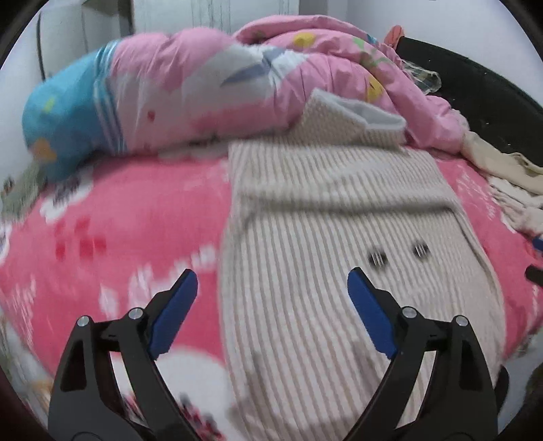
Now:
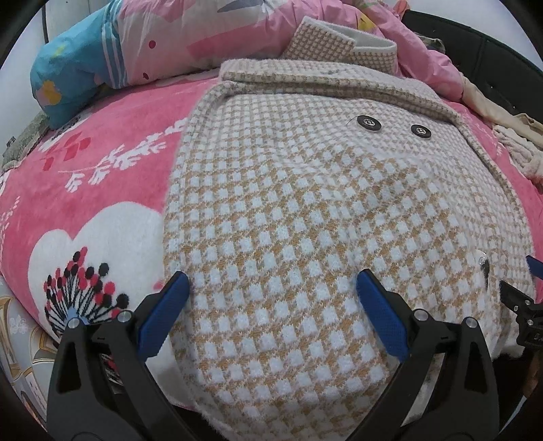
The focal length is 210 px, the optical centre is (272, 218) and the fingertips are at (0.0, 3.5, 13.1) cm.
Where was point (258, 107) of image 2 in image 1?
[279, 239]
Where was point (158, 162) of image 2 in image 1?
[202, 315]
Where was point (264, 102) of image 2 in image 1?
[284, 231]
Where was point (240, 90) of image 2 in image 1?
[259, 210]
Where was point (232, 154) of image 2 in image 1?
[267, 308]
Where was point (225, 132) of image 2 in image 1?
[256, 277]
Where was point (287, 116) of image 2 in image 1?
[306, 253]
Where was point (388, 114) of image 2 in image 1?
[394, 236]
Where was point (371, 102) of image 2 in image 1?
[380, 220]
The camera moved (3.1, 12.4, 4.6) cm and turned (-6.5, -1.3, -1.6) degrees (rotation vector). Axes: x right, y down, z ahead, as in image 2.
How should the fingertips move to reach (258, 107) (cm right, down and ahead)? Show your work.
In image 1: (279, 239)
Lens distortion: too large to triangulate
Depth by eye: about 20.9 cm
Right of the camera: about -1.6 cm
Down from the camera: about -12.3 cm
From the fingertips = (right, down, depth) - fingertips = (-1.6, -12.3, 20.9) - (0.0, 3.5, 13.1) = (-1.6, -15.8, 7.8) cm
Between the fingers? no
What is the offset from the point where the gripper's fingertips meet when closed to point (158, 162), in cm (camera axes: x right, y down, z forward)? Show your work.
In image 1: (202, 315)
Lens distortion: too large to triangulate
Depth by eye: about 17.5 cm
Right of the camera: about -10.9 cm
Down from the camera: about -5.3 cm
From the fingertips = (right, down, depth) - fingertips = (-10.9, -5.3, 17.5) - (0.0, 3.5, 13.1) = (-10.9, -8.8, 4.4) cm
Between the fingers? no
